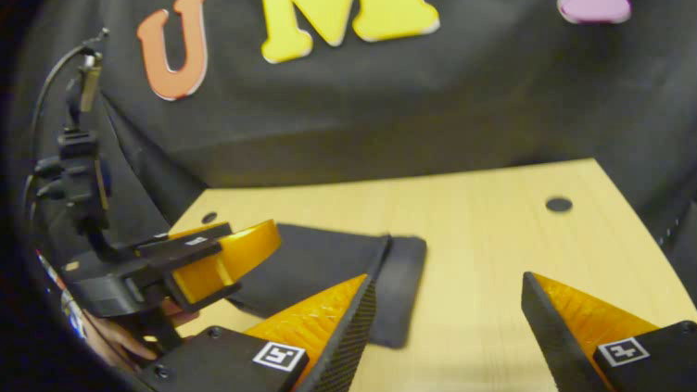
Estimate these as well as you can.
Looking through the camera, the jeans near column 342, row 263 are about 46.7 centimeters away.
Looking through the camera, the surface at column 457, row 79 is about 45.5 centimeters away.
The surface at column 490, row 168 appears at a camera distance of 59.0 centimeters.
The surface at column 614, row 312 lies at roughly 7.5 centimeters from the camera.
The scene depth at the surface at column 475, row 18 is 37.3 centimeters.
The vector from the surface at column 614, row 312 to the jeans near column 342, row 263 has a length of 41.2 centimeters.
